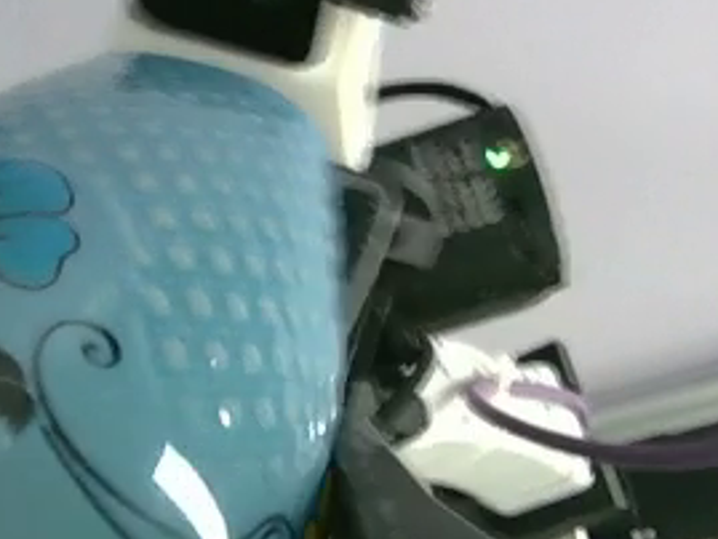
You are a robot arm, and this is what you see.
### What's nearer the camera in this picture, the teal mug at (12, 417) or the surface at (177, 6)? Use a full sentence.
Measured from the camera, the closer of the teal mug at (12, 417) and the surface at (177, 6) is the teal mug at (12, 417).

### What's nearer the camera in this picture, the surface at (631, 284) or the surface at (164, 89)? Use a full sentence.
Measured from the camera, the closer of the surface at (631, 284) and the surface at (164, 89) is the surface at (164, 89).

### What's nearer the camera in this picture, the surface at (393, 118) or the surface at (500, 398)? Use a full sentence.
Measured from the camera, the closer of the surface at (393, 118) and the surface at (500, 398) is the surface at (500, 398).

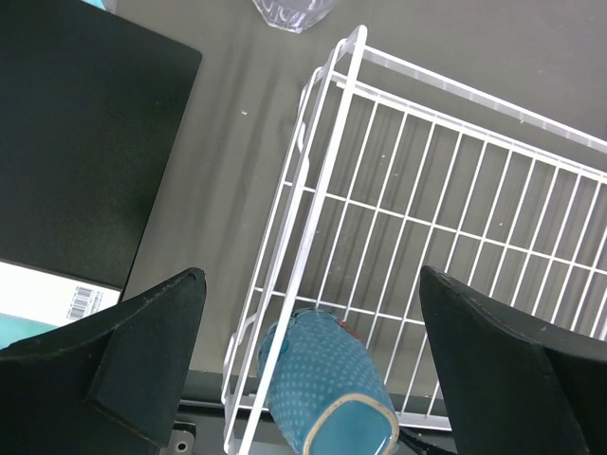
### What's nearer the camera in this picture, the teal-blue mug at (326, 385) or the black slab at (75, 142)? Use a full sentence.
Measured from the camera, the closer of the teal-blue mug at (326, 385) and the black slab at (75, 142) is the teal-blue mug.

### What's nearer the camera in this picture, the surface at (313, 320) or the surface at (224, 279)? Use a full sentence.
Measured from the camera, the closer of the surface at (313, 320) and the surface at (224, 279) is the surface at (313, 320).

